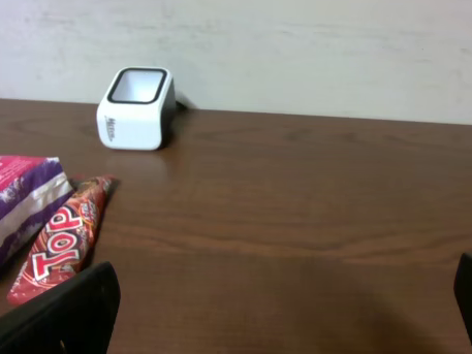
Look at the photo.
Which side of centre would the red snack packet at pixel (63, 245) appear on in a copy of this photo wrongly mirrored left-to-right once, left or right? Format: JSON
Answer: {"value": "right"}
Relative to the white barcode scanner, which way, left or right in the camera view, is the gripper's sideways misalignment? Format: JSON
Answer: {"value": "right"}
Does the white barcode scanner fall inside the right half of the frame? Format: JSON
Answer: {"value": "no"}
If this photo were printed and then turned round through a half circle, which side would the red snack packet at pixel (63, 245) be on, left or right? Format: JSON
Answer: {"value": "right"}
